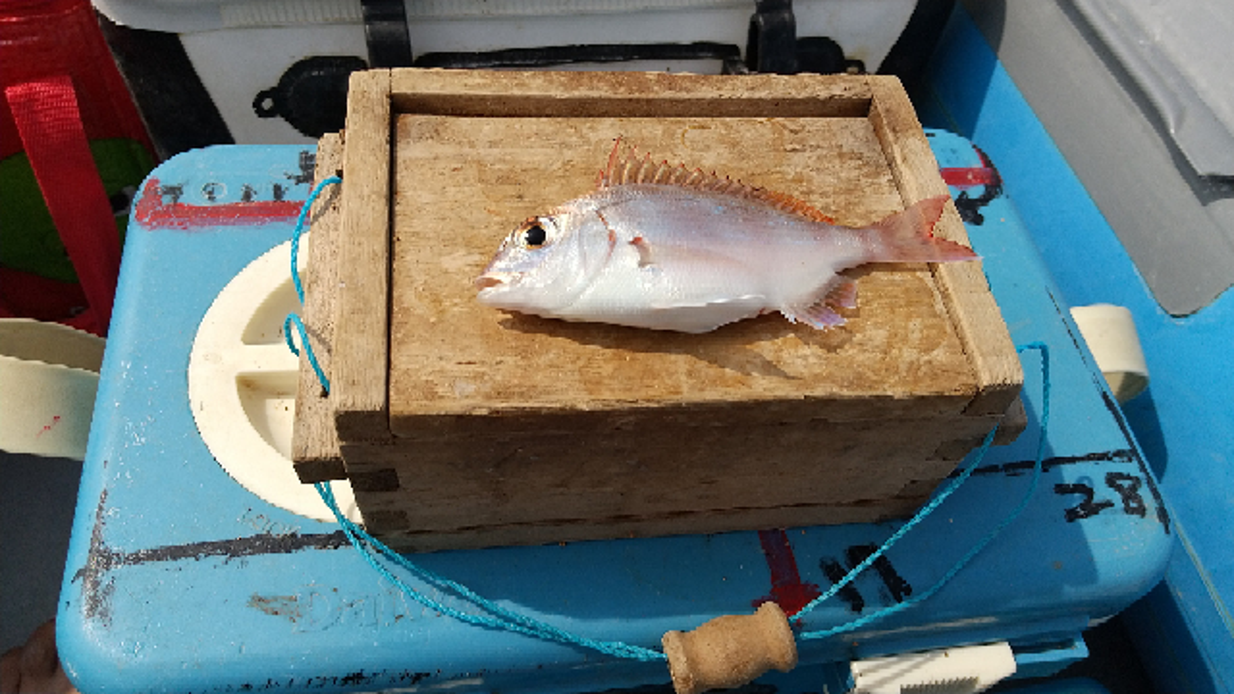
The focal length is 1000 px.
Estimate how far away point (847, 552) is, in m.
0.486
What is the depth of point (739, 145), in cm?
47.4
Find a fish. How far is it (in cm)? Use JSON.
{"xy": [695, 251], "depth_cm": 39.9}
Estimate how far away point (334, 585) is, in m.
0.463
